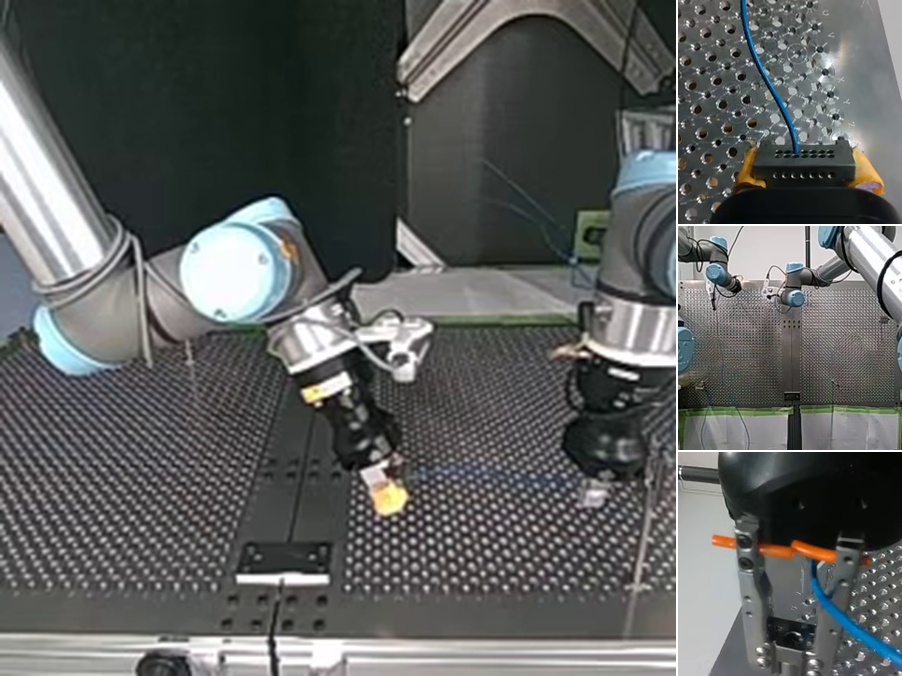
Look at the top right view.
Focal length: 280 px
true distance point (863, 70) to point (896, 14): 64mm
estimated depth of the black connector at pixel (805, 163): 108mm
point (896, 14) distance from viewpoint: 257mm
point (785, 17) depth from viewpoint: 243mm
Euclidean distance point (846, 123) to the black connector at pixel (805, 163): 138mm
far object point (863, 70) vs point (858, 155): Point (863, 70)
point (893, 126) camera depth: 242mm
